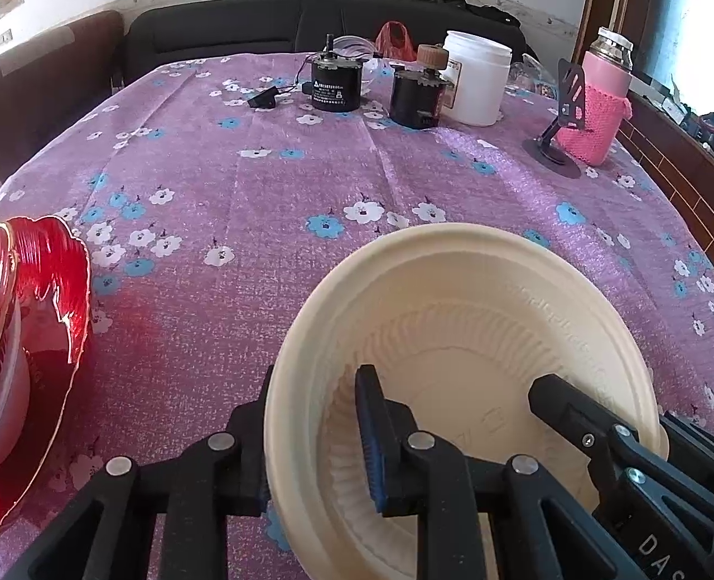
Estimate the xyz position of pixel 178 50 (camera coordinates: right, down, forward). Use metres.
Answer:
(-0.735, -1.031, 1.049)

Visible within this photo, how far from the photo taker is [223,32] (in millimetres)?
1045

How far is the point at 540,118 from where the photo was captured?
1.441 feet

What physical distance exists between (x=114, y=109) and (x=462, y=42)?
1.499ft

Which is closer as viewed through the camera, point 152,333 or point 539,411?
point 539,411

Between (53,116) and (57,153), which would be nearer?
(57,153)

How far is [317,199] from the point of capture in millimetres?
239

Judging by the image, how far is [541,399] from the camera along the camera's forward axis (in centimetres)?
12.7

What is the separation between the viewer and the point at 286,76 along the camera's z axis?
0.425 metres

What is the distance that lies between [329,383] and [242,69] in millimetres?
544

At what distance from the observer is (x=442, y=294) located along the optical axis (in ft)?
0.462

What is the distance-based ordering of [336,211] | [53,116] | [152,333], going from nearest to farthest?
[152,333]
[336,211]
[53,116]

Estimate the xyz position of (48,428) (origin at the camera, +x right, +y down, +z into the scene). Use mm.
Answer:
(-150, 71, 107)

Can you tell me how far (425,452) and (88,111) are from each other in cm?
154.2

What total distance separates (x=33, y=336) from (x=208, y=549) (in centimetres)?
19.0

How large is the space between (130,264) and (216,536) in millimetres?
193

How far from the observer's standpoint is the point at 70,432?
0.113 metres

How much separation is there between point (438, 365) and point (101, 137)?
0.419 meters

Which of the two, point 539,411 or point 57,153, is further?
point 57,153

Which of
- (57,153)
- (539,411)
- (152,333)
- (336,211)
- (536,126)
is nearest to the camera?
(539,411)

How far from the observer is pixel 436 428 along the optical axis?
0.138m

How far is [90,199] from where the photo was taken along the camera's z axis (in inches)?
8.70

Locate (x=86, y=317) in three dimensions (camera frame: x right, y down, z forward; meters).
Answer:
(-0.110, 0.012, 0.108)
